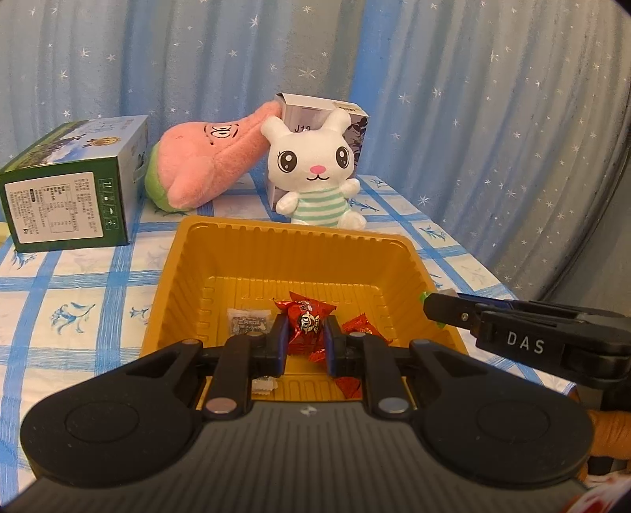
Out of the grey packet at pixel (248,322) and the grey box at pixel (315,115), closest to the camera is the grey packet.
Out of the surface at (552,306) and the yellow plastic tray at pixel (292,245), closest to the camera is the surface at (552,306).
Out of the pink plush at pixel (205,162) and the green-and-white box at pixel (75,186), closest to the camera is the green-and-white box.
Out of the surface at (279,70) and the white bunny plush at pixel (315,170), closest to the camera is the white bunny plush at pixel (315,170).
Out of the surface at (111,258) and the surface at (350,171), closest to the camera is the surface at (111,258).
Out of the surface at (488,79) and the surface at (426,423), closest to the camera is the surface at (426,423).
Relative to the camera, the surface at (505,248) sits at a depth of 39.4 inches.
